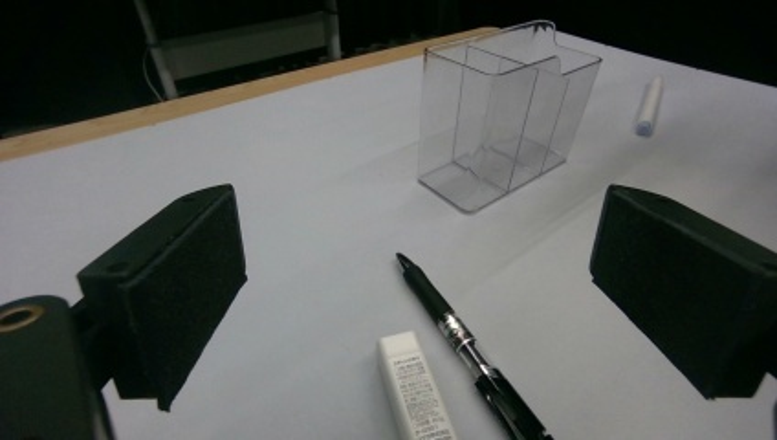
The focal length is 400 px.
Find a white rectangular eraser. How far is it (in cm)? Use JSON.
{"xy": [422, 417], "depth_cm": 16.0}
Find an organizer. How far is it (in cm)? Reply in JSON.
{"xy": [508, 81], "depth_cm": 23.0}
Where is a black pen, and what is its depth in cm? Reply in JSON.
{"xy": [514, 413], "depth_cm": 17.3}
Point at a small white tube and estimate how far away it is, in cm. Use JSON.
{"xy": [649, 110], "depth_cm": 39.6}
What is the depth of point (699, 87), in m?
0.468
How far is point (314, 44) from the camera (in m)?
1.871
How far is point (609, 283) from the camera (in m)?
0.090
